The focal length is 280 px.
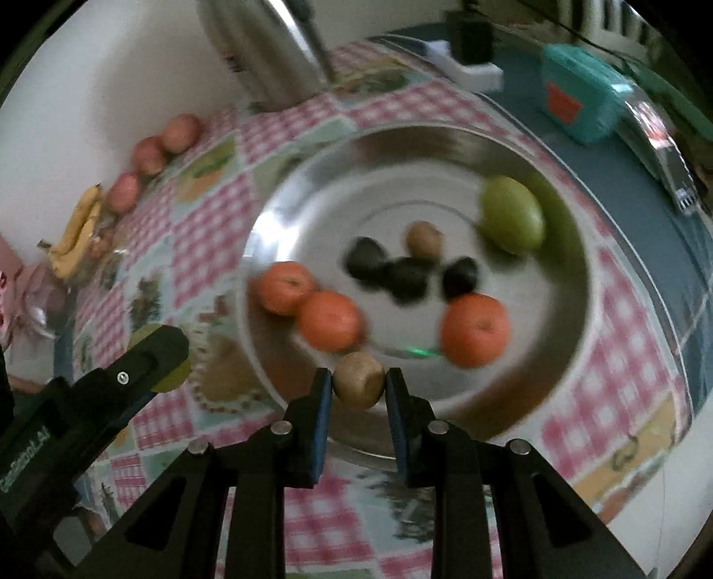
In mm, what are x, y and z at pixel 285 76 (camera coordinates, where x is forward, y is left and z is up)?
(239, 85, 282)

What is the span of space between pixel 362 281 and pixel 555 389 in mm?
135

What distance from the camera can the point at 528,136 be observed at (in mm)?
176

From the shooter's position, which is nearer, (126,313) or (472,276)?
(472,276)

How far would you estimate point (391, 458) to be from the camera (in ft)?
0.39

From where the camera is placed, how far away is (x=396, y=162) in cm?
19.3

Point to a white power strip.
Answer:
(470, 71)

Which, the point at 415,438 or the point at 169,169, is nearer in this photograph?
the point at 415,438

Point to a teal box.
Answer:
[579, 99]

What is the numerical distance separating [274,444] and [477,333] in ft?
0.33

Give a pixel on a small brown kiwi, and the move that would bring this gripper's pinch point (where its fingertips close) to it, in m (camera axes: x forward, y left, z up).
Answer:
(358, 385), offset (-0.019, 0.000, 0.004)

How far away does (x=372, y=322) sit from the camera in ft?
0.57

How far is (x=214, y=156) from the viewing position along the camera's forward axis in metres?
0.29

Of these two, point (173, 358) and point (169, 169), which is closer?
point (173, 358)

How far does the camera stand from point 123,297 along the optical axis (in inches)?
11.07

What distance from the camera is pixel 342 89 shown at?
261 millimetres

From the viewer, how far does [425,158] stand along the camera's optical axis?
0.608ft

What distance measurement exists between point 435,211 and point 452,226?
17mm

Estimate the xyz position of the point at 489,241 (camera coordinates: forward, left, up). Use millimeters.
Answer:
(164, -90, 43)

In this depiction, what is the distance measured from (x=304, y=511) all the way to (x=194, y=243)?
0.27 metres
